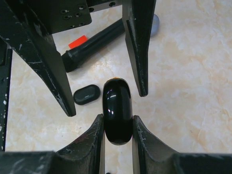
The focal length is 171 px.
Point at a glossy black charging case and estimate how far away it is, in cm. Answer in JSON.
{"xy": [117, 107], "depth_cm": 12.5}
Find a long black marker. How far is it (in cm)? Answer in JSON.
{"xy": [93, 45], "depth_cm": 41.4}
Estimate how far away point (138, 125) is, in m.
0.115
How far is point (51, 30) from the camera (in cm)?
14.8
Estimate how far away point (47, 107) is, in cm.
41.4
